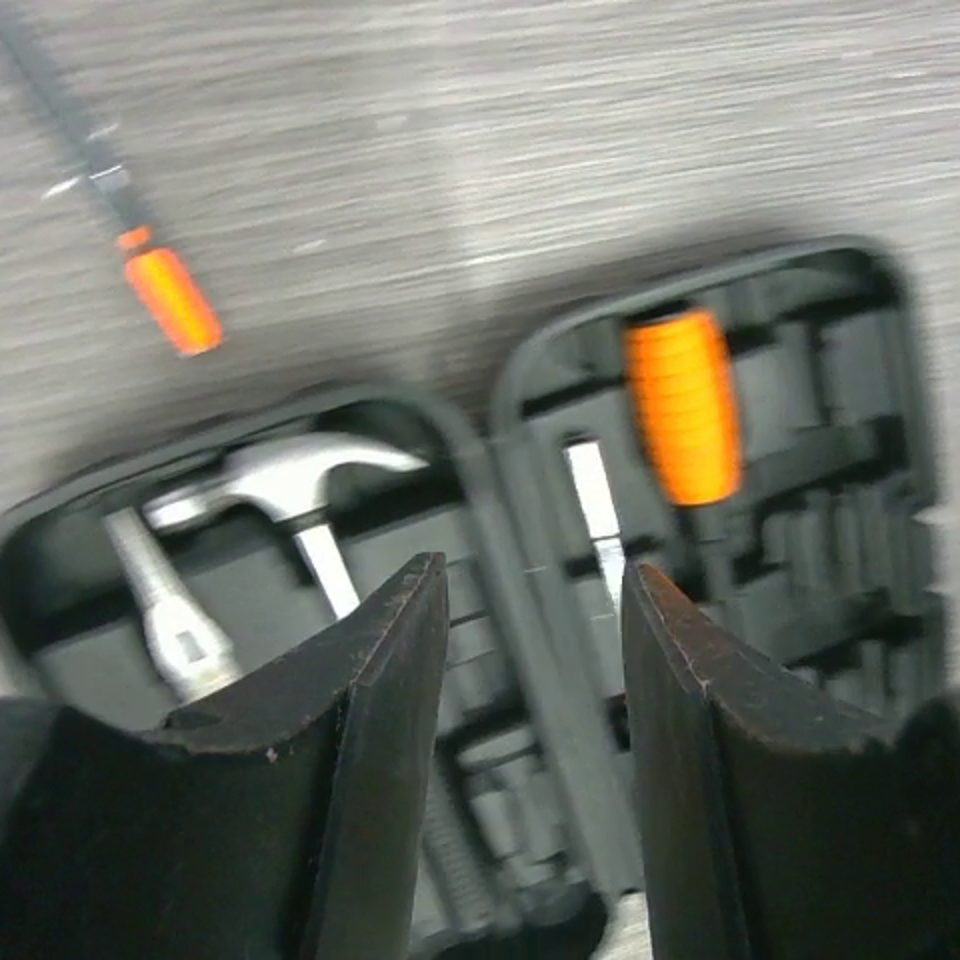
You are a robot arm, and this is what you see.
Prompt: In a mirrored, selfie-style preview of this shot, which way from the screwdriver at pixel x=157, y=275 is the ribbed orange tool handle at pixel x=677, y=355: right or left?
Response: left

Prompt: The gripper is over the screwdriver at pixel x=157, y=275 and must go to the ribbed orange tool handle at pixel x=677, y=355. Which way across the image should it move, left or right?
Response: right

